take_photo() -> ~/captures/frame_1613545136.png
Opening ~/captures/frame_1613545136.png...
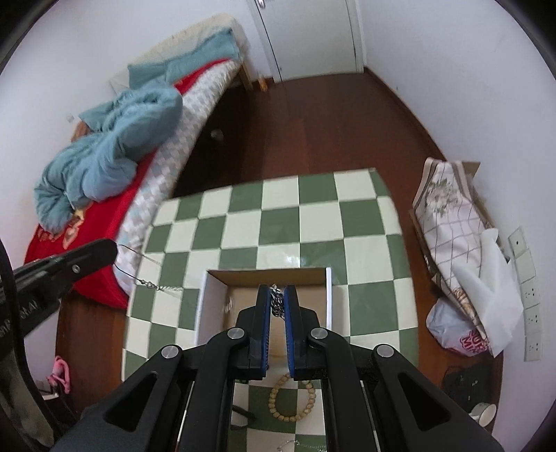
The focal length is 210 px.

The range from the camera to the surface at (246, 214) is 42.9 cm.
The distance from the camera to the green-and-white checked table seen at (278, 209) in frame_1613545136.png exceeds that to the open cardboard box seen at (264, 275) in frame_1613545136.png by 11.3 cm.
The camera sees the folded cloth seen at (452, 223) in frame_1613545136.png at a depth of 50.8 cm.
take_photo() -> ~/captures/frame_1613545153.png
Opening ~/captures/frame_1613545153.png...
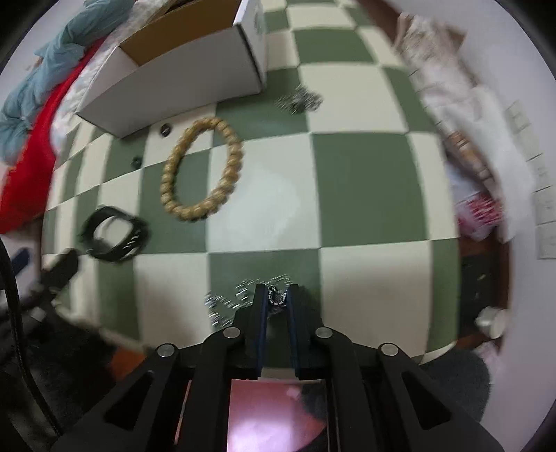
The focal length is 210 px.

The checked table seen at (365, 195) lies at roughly 12.1 cm from the camera.
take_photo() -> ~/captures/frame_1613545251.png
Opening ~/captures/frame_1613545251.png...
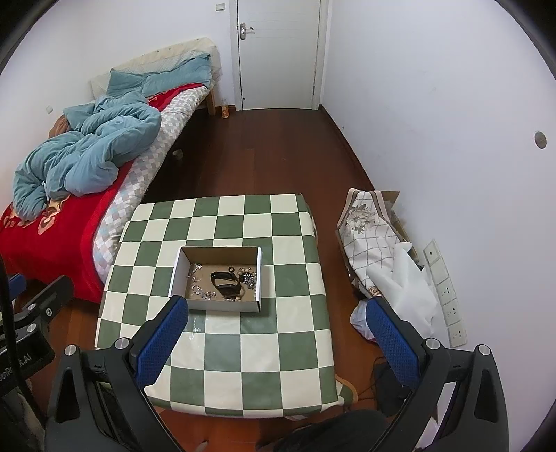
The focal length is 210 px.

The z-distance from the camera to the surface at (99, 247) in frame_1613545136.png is 11.0 cm.
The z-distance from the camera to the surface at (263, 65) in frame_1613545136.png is 161.3 cm.
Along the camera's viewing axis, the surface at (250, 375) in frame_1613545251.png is 35.1 cm out.
